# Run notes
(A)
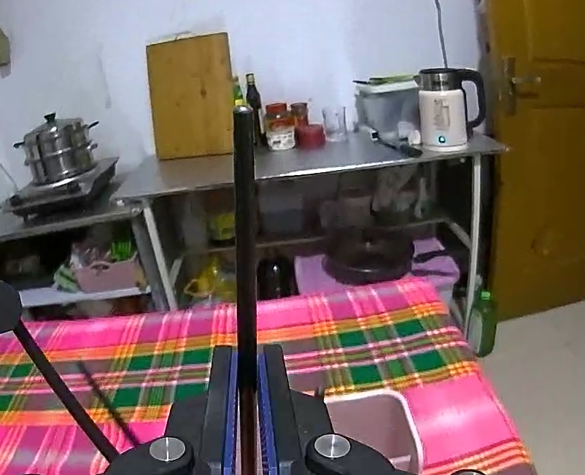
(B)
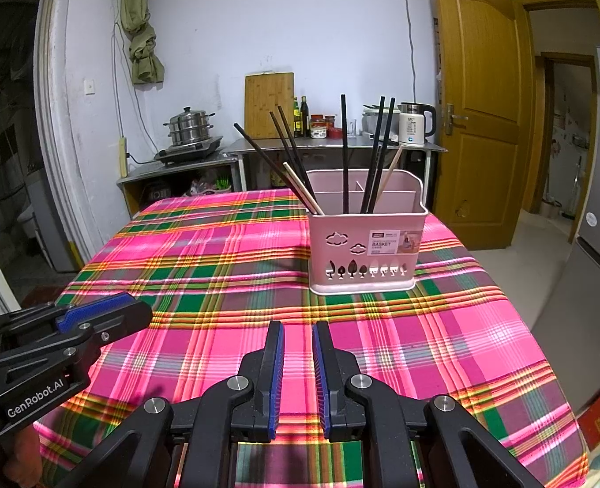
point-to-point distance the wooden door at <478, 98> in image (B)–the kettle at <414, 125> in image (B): 0.55 m
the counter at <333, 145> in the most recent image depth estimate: 1.33 m
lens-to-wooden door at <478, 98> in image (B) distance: 1.20 m
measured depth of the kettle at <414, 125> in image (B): 1.23 m
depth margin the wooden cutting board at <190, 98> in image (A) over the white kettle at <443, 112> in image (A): 0.33 m
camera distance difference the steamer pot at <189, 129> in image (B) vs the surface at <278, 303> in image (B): 1.02 m
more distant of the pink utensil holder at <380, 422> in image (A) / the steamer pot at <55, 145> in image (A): the steamer pot
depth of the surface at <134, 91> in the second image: 1.34 m
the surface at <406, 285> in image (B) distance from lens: 0.35 m
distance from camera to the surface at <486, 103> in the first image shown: 1.35 m
